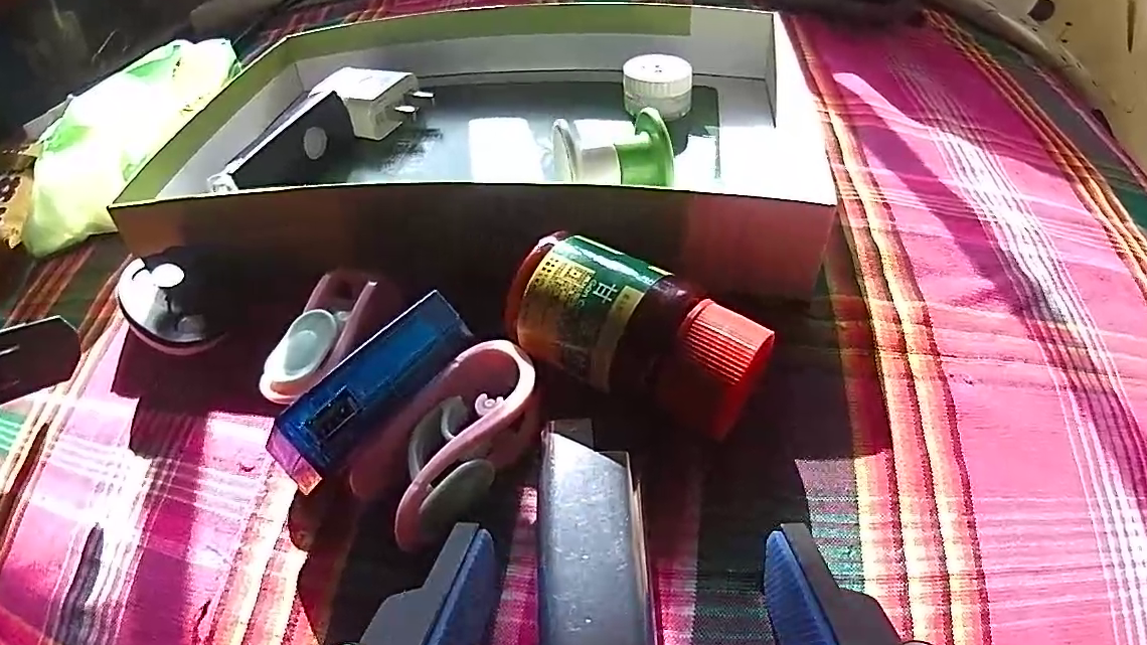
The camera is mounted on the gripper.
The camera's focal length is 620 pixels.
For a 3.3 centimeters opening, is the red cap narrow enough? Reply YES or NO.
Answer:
YES.
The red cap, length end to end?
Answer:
2.6 centimeters.
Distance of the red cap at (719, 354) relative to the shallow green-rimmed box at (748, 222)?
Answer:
4.5 centimeters.
